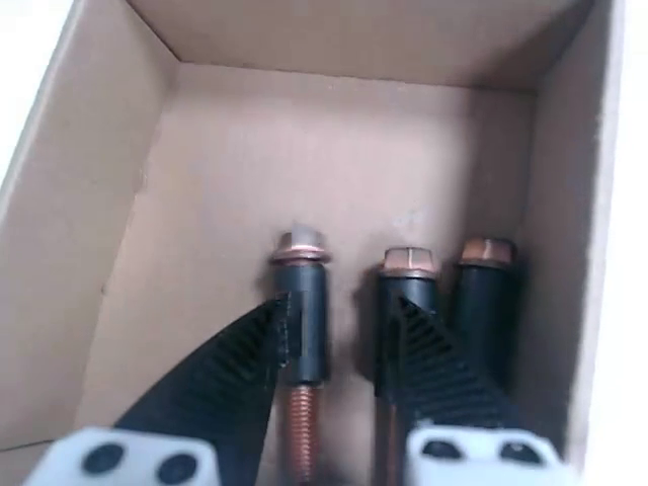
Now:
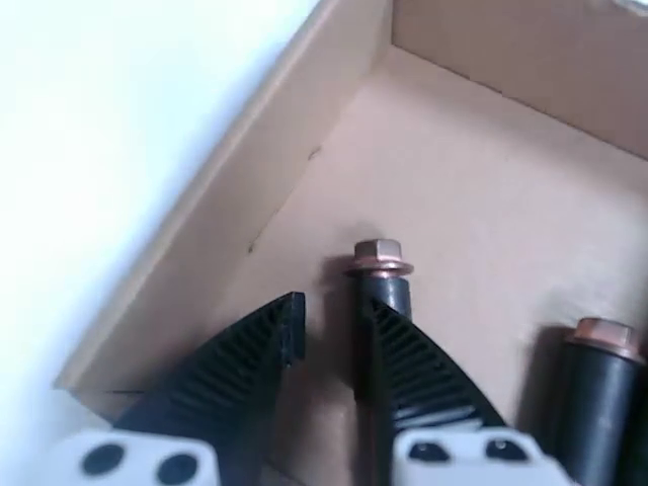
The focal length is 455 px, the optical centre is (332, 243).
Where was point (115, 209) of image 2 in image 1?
out of view
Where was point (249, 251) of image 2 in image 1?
[103, 292]
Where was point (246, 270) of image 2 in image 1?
[109, 309]
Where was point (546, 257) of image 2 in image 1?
[358, 206]
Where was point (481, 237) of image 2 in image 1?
[299, 208]
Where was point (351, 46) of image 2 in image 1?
[122, 85]
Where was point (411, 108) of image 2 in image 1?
[214, 114]
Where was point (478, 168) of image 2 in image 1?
[283, 147]
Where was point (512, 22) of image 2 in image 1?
[243, 13]
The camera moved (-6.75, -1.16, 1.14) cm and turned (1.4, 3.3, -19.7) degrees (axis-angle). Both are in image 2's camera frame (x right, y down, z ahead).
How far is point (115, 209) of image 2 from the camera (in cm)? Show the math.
Same point in image 1: out of view, so can't triangulate
Depth by eye ≈ 16.4 cm
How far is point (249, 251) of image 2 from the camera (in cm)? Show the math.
Same point in image 1: (103, 292)
Lens distortion: small
With the camera's turn undone = (103, 292) rotated by (-1.4, -3.3, 19.7) degrees = (64, 217)
Shift in x = 64 − 249 = -185 px
Pixels from centre = 64 − 332 = -268 px
Depth = (focal length × move right − pixels from centre × move ahead) / shift = (455 × (-6.75) − (-268) × 1.14) / (-185) = (-3071.25 − (-305.52)) / (-185) = -2765.73 / (-185) = 14.9 cm
